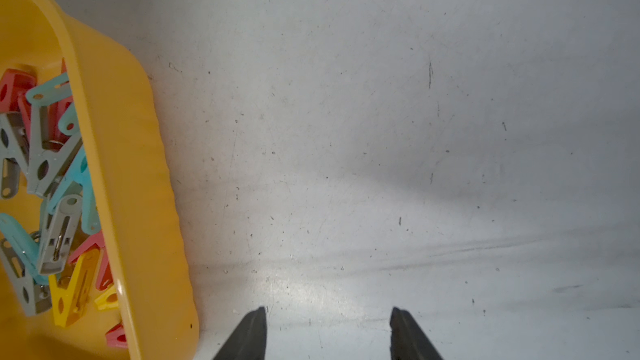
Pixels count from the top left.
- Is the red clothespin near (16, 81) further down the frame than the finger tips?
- no
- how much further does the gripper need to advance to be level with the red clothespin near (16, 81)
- approximately 4.9 in
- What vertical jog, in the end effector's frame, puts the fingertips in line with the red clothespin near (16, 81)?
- 2.2 in up
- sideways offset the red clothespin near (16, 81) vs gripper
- 8.4 in to the left
